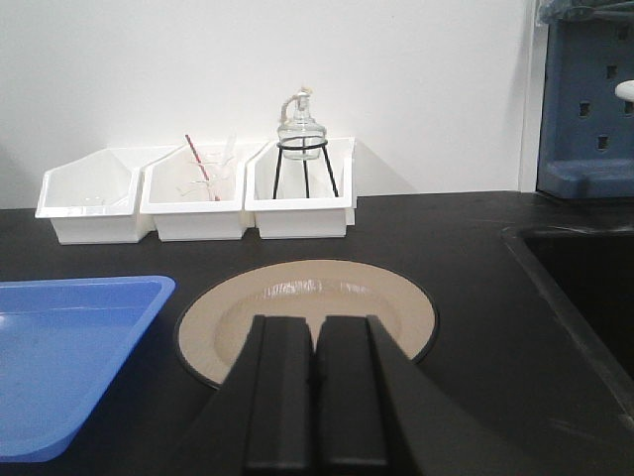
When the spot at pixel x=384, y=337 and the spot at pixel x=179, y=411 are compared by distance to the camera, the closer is the spot at pixel x=384, y=337.
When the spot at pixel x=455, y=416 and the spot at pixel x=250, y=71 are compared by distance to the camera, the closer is the spot at pixel x=455, y=416.
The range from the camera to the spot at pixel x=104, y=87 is 90.5 centimeters.
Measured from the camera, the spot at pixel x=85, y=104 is 92.0 centimeters away.
